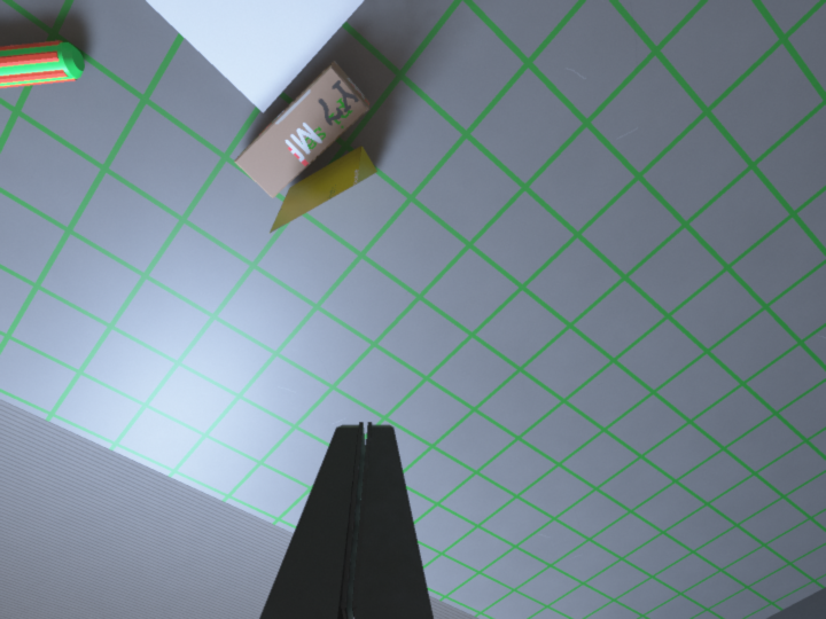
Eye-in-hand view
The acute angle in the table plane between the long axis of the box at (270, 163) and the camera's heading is 55°.
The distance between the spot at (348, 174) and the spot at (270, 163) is 4.8 centimetres.
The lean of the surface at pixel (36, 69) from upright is 84°.
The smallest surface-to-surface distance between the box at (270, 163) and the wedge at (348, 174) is 0.4 centimetres.
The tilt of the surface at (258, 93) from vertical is 90°.
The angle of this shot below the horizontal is 59°.
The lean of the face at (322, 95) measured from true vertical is 90°.
